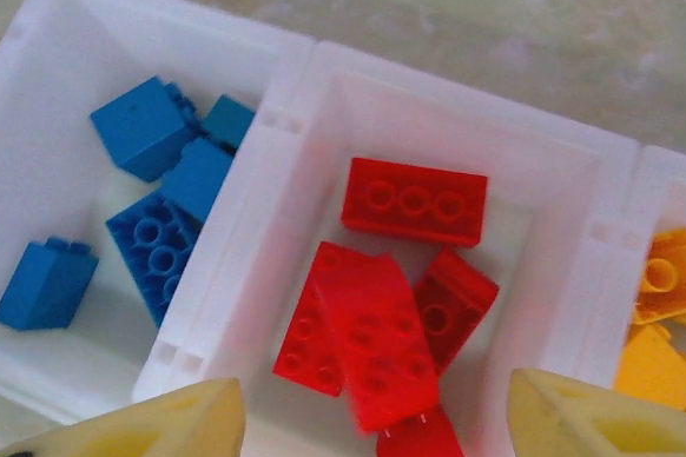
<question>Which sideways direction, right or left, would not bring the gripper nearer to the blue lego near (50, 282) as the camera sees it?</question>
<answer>right</answer>
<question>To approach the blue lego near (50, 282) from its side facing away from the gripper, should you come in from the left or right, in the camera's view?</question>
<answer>left</answer>
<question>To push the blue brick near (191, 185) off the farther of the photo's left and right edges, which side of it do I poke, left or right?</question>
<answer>left</answer>
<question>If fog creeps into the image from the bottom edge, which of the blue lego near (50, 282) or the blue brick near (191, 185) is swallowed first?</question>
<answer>the blue lego</answer>
